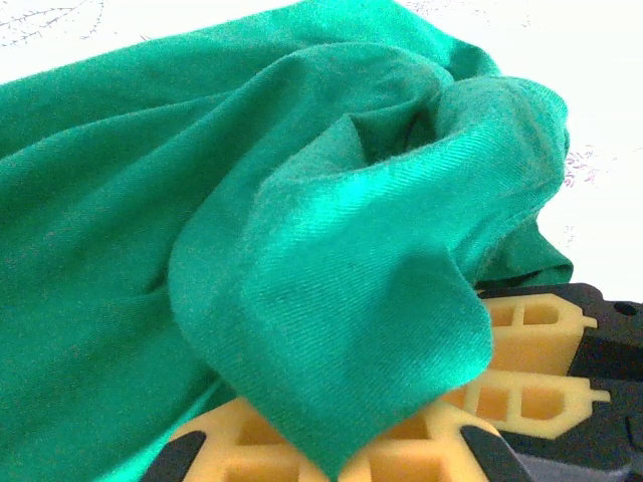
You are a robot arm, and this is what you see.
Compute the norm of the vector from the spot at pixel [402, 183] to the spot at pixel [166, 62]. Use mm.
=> about 128 mm
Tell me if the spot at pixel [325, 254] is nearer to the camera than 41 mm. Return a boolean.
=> false
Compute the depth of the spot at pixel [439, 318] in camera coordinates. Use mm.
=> about 75 mm
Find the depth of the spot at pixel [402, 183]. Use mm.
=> about 80 mm
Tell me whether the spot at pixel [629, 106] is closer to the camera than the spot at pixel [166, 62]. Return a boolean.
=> false
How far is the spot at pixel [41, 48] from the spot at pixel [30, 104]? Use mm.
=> about 24 mm
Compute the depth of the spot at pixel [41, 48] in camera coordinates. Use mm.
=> about 142 mm
